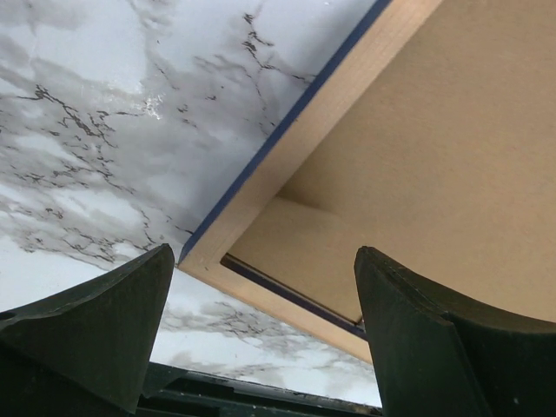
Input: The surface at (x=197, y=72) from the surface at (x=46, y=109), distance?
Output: 2.7 inches
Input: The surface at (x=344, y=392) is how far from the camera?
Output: 10.7 inches
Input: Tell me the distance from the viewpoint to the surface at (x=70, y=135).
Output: 6.0 inches
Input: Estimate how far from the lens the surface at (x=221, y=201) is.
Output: 6.7 inches
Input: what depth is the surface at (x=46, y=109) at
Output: 5.8 inches
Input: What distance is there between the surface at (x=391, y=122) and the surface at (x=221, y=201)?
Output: 3.6 inches
